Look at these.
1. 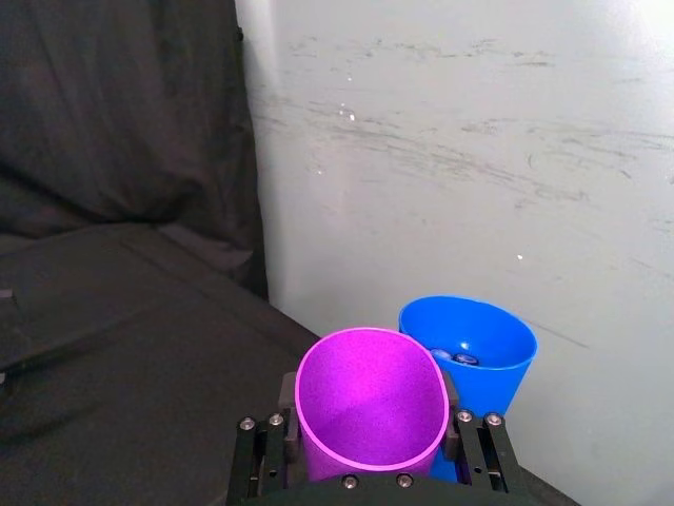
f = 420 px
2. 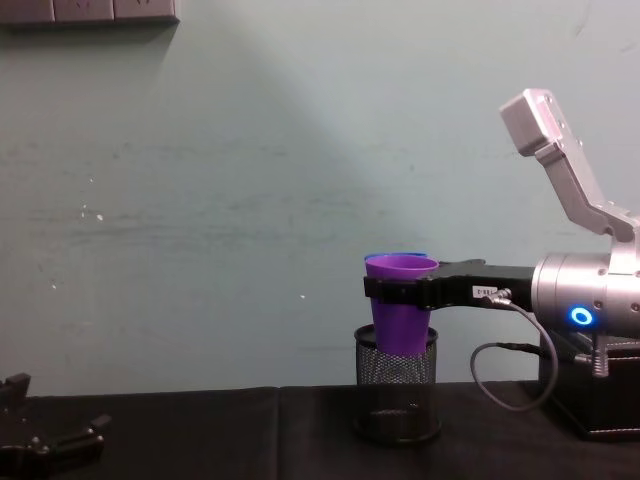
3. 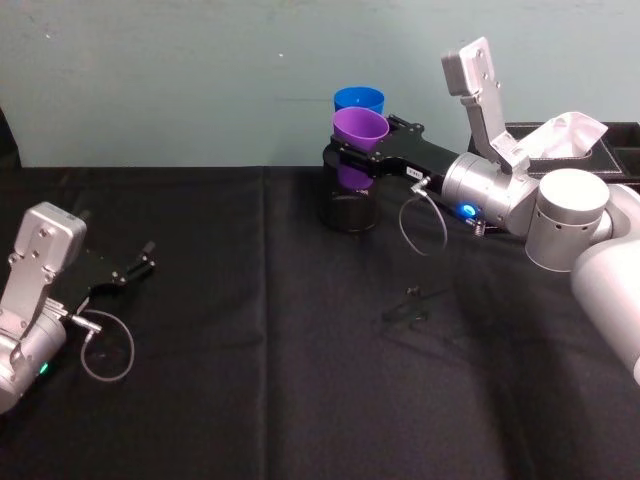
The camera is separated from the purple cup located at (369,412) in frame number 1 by 175 mm.
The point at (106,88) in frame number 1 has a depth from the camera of 612 mm.
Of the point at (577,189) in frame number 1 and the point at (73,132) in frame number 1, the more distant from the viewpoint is the point at (73,132) in frame number 1.
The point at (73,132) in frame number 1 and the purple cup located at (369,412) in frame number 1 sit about 660 mm from each other.
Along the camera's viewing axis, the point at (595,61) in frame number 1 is 424 mm out.
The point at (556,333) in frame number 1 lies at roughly 552 mm from the camera.
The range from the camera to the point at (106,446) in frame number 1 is 340 mm.
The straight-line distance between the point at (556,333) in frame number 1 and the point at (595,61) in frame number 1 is 332 mm.
